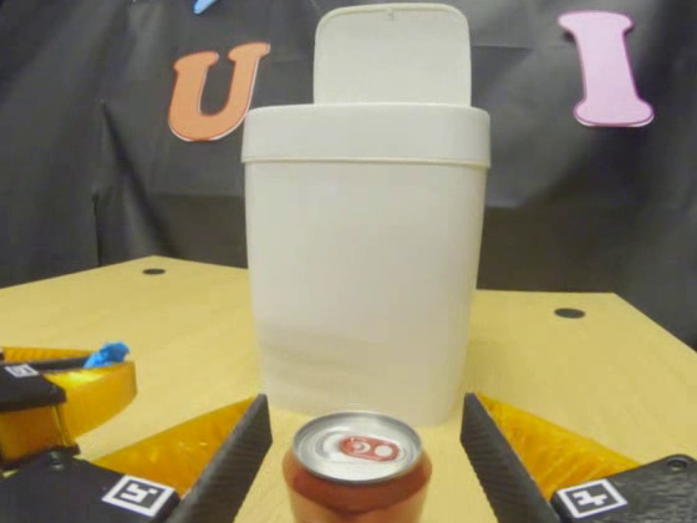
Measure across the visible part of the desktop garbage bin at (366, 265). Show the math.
Physical size ≈ 18.4 cm
Edge pixels: (244, 200), (484, 220)
Apparent size = sqrt((484 - 244)^2 + (220 - 200)^2) = 241 px
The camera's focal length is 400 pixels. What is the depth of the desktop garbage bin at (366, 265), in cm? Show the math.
Distance = focal length * physical size / apparent size = 400 * 18.4 / 241 = 30.5 cm
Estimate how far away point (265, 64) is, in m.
0.867
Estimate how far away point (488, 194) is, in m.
0.726
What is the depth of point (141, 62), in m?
0.958
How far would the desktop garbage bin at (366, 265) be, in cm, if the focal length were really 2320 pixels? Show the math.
Distance = focal length * physical size / apparent size = 2320 * 18.4 / 241 = 177.1 cm
